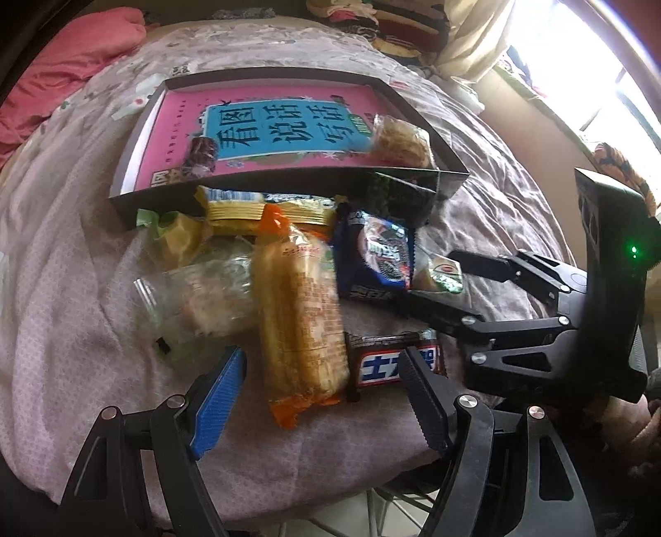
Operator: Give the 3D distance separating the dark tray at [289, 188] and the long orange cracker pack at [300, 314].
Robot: around 90 millimetres
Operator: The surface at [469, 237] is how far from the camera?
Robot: around 214 millimetres
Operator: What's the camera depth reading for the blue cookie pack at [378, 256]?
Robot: around 151 millimetres
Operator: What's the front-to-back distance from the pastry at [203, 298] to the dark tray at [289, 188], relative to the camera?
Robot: around 51 millimetres
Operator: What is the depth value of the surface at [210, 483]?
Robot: around 96 millimetres
